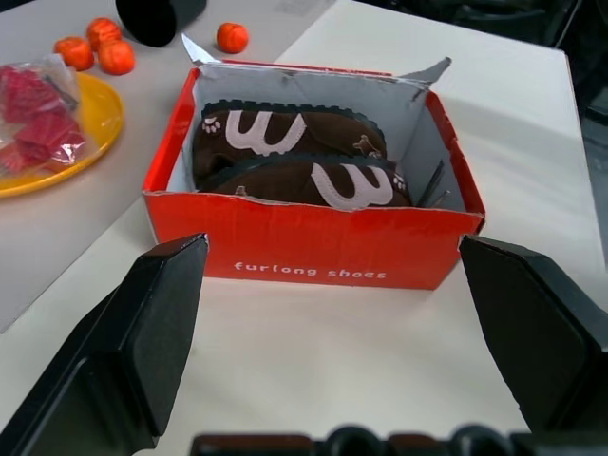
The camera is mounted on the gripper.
For grasp planning, which is the physically smaller object: the small orange ball or the red shoebox?
[A] the small orange ball
[B] the red shoebox
[A]
Versus the small orange ball, is the red shoebox further right or further left in the image?
[A] left
[B] right
[B]
From the camera's viewpoint, does the red shoebox sit closer or farther than the yellow round plate at (102, 111)?
[A] farther
[B] closer
[B]
In camera depth, does carrying the small orange ball to the red shoebox take it farther from the lens or closer to the lens?
[A] closer
[B] farther
[A]
Is the red shoebox found to the left or right of the yellow round plate at (102, 111) in this wrist-cam image?
[A] left
[B] right
[B]
Picture-wise, is the yellow round plate at (102, 111) up or down from the red shoebox?
[A] down
[B] up
[B]
Determine whether the yellow round plate at (102, 111) is down or up from the small orange ball in the image.
[A] up
[B] down
[B]
